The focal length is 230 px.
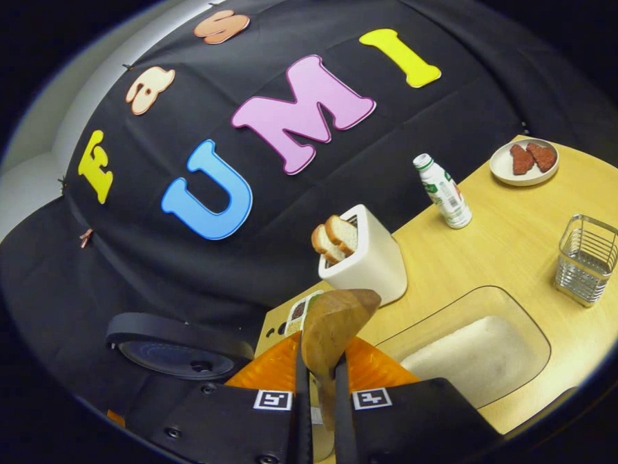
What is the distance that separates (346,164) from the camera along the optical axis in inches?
25.26

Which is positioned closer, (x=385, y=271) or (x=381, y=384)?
(x=381, y=384)

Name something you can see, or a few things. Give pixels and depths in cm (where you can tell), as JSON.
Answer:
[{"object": "wooden spoon", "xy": [332, 323], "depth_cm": 8.9}, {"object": "rice tray", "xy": [470, 355], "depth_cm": 20.2}, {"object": "chopstick holder", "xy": [587, 258]}]

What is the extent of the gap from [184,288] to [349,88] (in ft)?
3.191

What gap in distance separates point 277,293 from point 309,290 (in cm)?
14.3

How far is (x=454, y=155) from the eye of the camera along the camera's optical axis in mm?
598

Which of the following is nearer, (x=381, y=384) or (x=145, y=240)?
(x=381, y=384)

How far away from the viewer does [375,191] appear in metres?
0.670

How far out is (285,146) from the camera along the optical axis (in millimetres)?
625

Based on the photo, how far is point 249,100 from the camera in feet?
1.840

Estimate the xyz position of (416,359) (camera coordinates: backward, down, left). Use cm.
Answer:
(-25.7, 22.2, -16.2)

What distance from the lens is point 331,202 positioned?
2.262 ft

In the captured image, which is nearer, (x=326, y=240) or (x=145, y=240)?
(x=326, y=240)

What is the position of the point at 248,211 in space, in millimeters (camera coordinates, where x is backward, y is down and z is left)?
(-693, -76, 196)

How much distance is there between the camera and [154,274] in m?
0.705

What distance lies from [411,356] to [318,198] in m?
0.554

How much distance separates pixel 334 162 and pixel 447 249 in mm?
427

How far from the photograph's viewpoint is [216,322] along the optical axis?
31.15 inches
